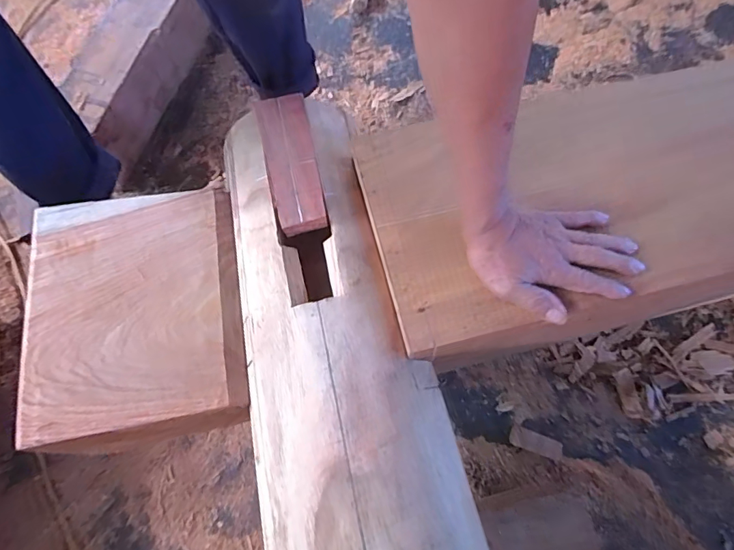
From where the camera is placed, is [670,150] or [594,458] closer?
[670,150]

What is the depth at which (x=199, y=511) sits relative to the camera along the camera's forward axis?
2.291 feet

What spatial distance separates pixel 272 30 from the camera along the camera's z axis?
0.578m

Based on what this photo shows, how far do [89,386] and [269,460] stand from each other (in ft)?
0.602

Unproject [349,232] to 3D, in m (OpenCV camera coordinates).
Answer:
(-0.018, -0.046, 0.487)

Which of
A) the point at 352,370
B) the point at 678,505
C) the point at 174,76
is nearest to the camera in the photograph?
the point at 352,370

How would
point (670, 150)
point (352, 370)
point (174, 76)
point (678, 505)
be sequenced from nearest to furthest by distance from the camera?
point (352, 370)
point (670, 150)
point (678, 505)
point (174, 76)

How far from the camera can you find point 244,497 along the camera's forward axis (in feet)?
2.310

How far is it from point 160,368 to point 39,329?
0.123 m

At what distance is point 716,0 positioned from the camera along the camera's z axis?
0.993 m

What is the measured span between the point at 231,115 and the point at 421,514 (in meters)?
0.885

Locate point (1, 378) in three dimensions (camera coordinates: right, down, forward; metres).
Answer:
(-0.592, 0.168, 0.776)

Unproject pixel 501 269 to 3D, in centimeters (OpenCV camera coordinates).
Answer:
(12.6, -0.6, 41.2)

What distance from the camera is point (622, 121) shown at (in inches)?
19.66

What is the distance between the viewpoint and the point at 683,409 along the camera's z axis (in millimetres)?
694

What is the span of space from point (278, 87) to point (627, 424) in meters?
0.767

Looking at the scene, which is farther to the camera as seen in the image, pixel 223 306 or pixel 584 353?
pixel 584 353

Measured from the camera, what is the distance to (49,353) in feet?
1.500

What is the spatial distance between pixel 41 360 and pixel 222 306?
168mm

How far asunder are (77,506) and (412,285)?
2.126ft

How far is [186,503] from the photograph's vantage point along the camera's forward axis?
704mm

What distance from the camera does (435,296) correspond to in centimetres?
43.9

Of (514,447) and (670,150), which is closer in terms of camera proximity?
(670,150)
